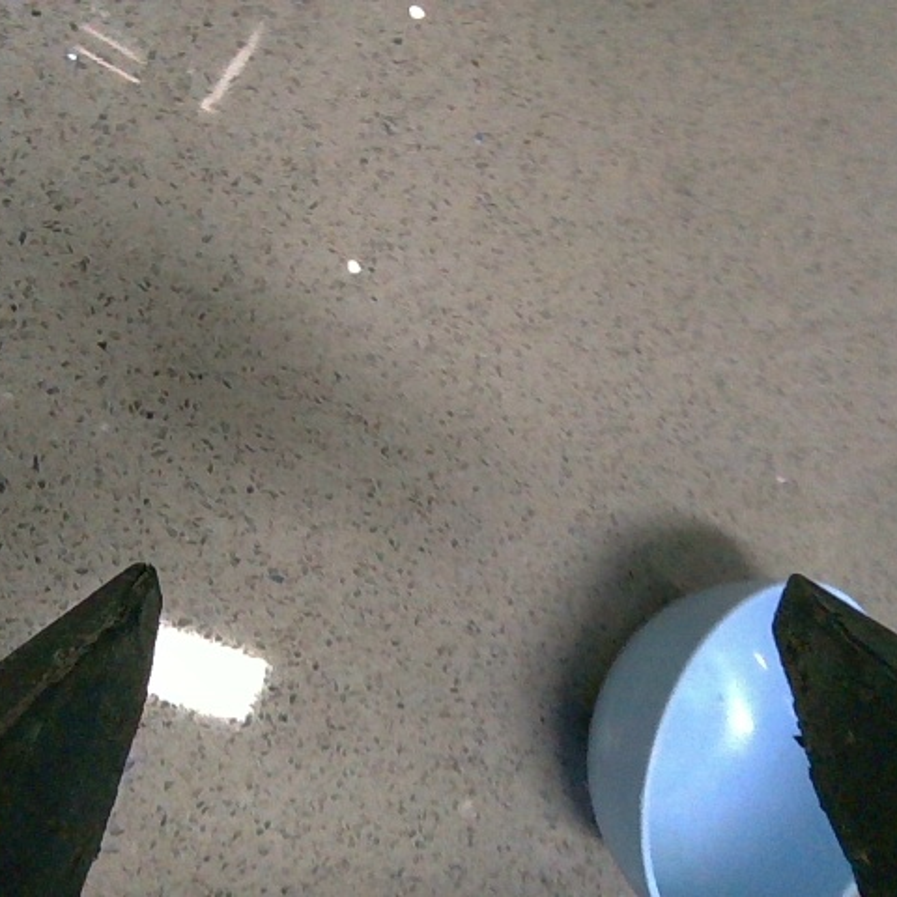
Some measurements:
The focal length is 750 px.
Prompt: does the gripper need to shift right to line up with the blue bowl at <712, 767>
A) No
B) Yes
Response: B) Yes

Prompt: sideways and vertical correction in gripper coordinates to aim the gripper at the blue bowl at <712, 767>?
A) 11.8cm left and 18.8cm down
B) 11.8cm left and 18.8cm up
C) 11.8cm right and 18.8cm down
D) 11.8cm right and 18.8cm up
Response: C) 11.8cm right and 18.8cm down

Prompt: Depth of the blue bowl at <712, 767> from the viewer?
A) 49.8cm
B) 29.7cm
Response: B) 29.7cm

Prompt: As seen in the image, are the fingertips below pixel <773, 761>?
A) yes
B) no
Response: B) no

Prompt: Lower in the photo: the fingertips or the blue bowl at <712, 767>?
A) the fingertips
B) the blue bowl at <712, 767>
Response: B) the blue bowl at <712, 767>

